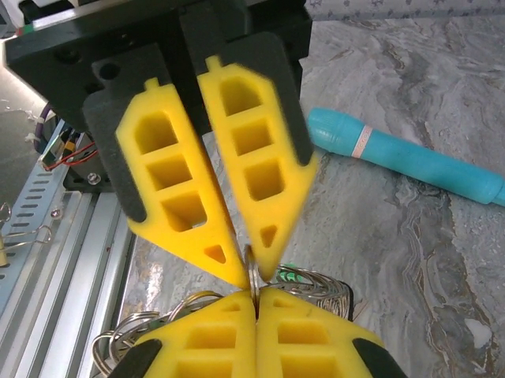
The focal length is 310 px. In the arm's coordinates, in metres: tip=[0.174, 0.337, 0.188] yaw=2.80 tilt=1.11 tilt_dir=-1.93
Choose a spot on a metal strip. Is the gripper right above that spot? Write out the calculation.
Metal strip: at (61, 362)
Where the gripper would land: below the picture
Gap right in the picture ≈ -0.148 m
Gap up in the picture ≈ 0.014 m
Picture right, in the arm's axes = (cos(yaw), sin(yaw)) = (cos(2.80), sin(2.80)) = (-0.942, 0.335)
Picture up, in the arm's axes = (-sin(yaw), cos(yaw)) = (-0.335, -0.942)
Move = gap right * picture right + gap up * picture up = -0.148 * (-0.942, 0.335) + 0.014 * (-0.335, -0.942) = (0.135, -0.063) m
Goal = tip + move = (0.174, 0.337) + (0.135, -0.063) = (0.309, 0.274) m
Length of the move = sqrt(0.135^2 + (-0.063)^2) = 0.149 m
Lined up (within 0.02 m)? 0.149 >= 0.02, so no
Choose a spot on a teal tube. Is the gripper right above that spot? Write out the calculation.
Teal tube: at (341, 134)
Where the gripper would land: below the picture
Gap right in the picture ≈ 0.097 m
Gap up in the picture ≈ 0.220 m
Picture right, in the arm's axes = (cos(yaw), sin(yaw)) = (cos(2.80), sin(2.80)) = (-0.942, 0.335)
Picture up, in the arm's axes = (-sin(yaw), cos(yaw)) = (-0.335, -0.942)
Move = gap right * picture right + gap up * picture up = 0.097 * (-0.942, 0.335) + 0.220 * (-0.335, -0.942) = (-0.165, -0.175) m
Goal = tip + move = (0.174, 0.337) + (-0.165, -0.175) = (0.009, 0.162) m
Length of the move = sqrt((-0.165)^2 + (-0.175)^2) = 0.241 m
Lined up (within 0.02 m)? 0.241 >= 0.02, so no
